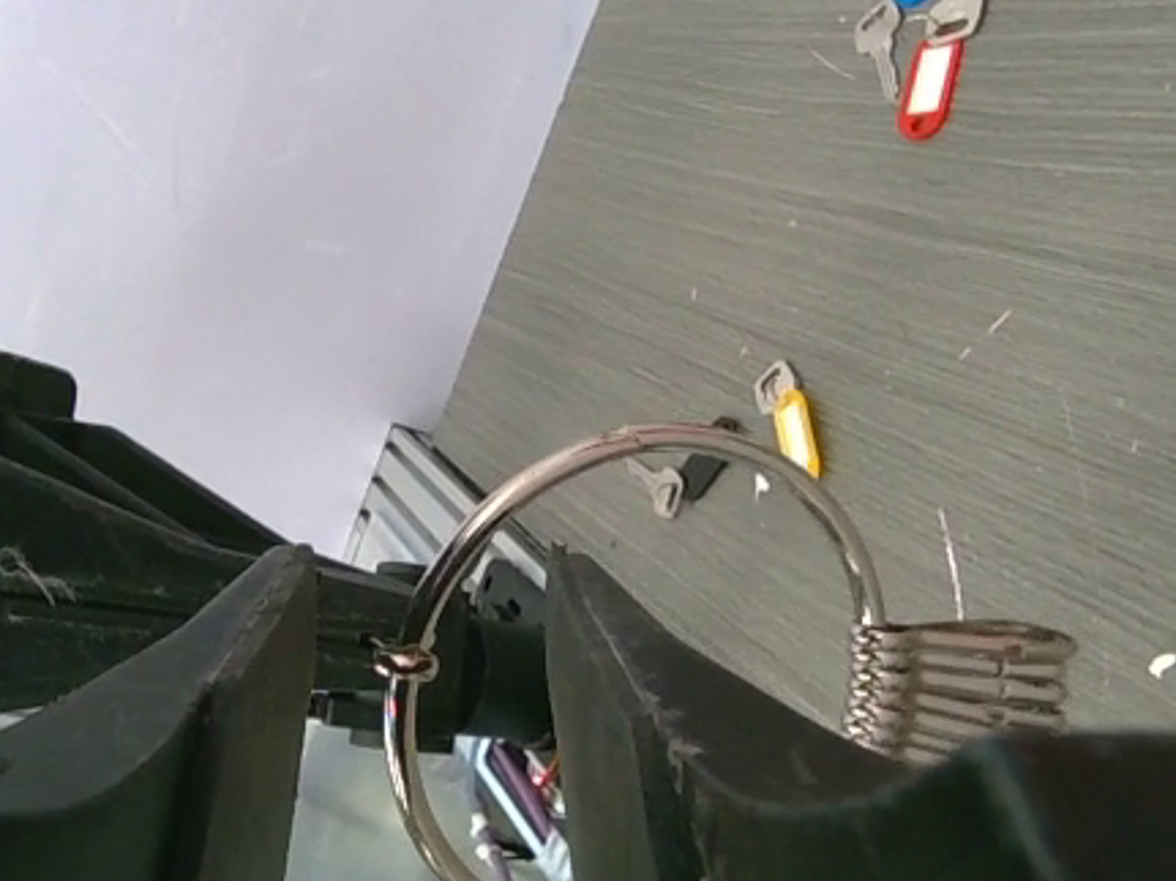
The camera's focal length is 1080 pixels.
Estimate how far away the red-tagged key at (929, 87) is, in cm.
46.3
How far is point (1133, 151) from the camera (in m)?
0.37
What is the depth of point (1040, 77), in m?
0.41
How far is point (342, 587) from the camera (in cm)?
16.5
